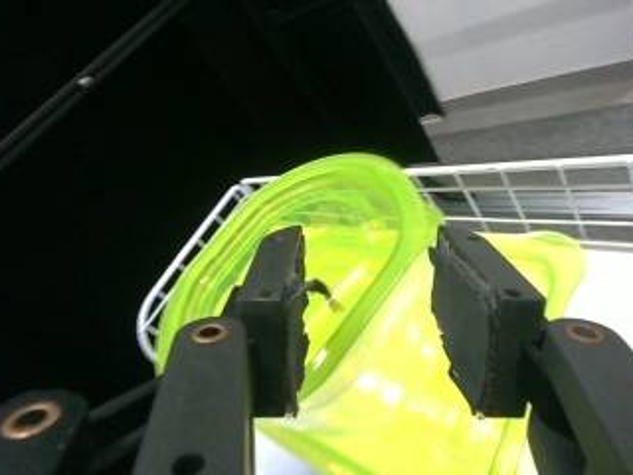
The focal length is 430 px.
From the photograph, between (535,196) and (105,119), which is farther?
(105,119)

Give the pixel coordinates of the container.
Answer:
[410,394]

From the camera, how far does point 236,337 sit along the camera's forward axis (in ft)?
0.23

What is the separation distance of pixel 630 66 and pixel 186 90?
1.47 meters

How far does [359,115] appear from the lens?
1457mm

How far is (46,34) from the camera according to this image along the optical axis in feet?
3.27

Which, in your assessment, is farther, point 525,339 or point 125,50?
point 125,50

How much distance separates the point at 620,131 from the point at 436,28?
2.511 feet

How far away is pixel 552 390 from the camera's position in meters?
0.07

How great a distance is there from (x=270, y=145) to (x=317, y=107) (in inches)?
8.06

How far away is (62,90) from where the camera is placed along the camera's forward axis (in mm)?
1014

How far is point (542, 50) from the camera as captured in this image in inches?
60.17

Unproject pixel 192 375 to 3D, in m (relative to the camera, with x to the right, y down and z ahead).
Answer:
(-0.017, 0.019, 0.062)

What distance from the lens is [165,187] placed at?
3.941ft

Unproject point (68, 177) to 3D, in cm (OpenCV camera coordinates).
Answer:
(-59.0, -14.4, 104.2)

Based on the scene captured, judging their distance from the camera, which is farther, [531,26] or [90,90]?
[531,26]

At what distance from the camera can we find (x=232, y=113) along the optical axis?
4.283ft

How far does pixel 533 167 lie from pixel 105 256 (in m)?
1.13
